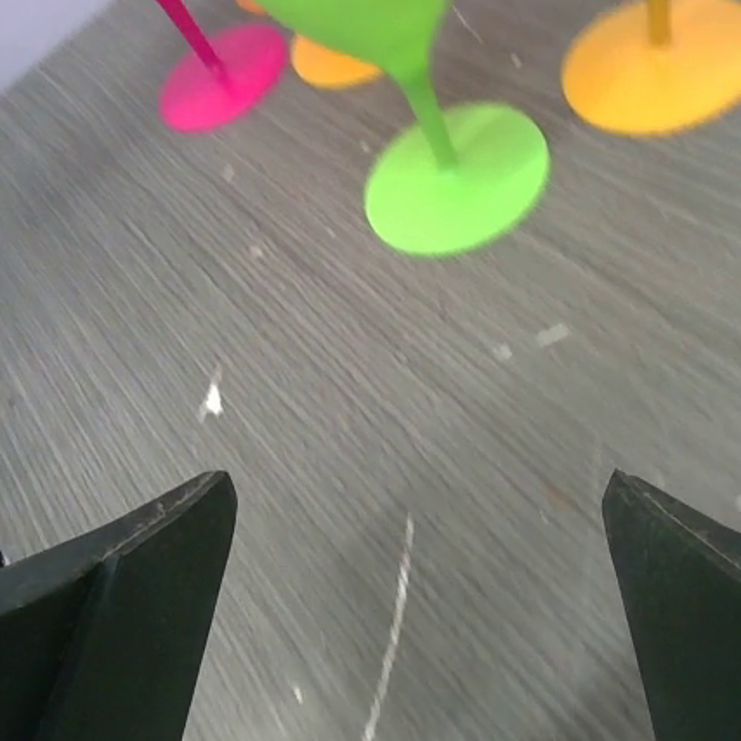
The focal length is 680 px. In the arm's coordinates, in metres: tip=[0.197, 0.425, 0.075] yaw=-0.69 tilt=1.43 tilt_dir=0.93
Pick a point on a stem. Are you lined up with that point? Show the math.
Stem: pixel (419, 89)
Spot straight below the gripper: (480, 569)
Gap right in the image ~ -0.001 m
Gap up in the image ~ 0.144 m
Image right, in the arm's axes = (cos(yaw), sin(yaw)) = (cos(-0.69), sin(-0.69)) = (0.771, -0.637)
Image up, in the arm's axes = (-sin(yaw), cos(yaw)) = (0.637, 0.771)
Move = gap right * image right + gap up * image up = -0.001 * (0.771, -0.637) + 0.144 * (0.637, 0.771) = (0.091, 0.112) m
Goal = tip + move = (0.197, 0.425) + (0.091, 0.112) = (0.288, 0.537) m
Length of the move = sqrt(0.091**2 + 0.112**2) = 0.144 m
Lined up (within 0.02 m)? 0.144 >= 0.02, so no
